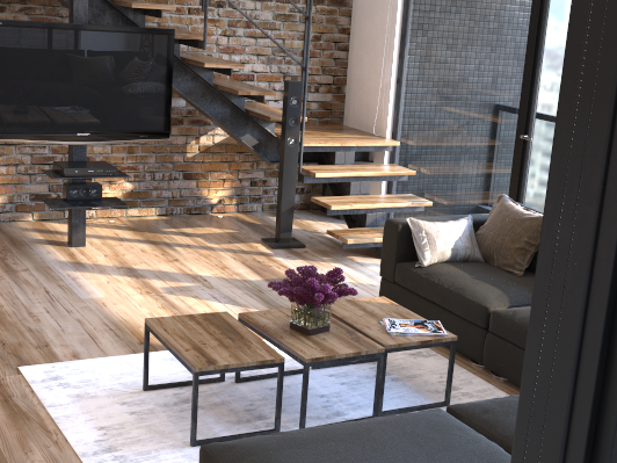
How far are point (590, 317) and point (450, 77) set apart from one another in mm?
6502

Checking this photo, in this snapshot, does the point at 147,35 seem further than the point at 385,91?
No

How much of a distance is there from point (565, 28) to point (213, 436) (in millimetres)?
3693

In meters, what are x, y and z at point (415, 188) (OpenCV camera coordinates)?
(0.85, -0.34, 8.08)

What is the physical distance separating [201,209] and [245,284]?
201 cm

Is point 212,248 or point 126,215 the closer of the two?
point 212,248

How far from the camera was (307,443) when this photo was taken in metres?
3.45

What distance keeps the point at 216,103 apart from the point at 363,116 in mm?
1396

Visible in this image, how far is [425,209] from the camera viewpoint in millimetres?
7978

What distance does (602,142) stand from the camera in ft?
4.05

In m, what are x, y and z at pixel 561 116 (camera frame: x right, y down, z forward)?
(0.32, -0.15, 1.30)

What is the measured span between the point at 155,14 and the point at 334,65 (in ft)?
6.71

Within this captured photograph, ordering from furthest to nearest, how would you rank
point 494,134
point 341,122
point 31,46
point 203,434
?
point 341,122
point 494,134
point 31,46
point 203,434

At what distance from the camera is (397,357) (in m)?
5.42

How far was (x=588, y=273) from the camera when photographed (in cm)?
126

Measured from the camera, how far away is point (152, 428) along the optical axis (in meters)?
4.37

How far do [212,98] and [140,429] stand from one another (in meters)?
3.89

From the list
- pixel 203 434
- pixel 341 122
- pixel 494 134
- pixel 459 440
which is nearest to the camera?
pixel 459 440

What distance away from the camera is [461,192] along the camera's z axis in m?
7.56

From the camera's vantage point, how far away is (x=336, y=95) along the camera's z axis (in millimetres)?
8805

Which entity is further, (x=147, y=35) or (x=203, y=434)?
(x=147, y=35)

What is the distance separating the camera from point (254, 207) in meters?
8.69

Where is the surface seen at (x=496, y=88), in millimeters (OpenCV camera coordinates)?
(1309, -989, 7138)
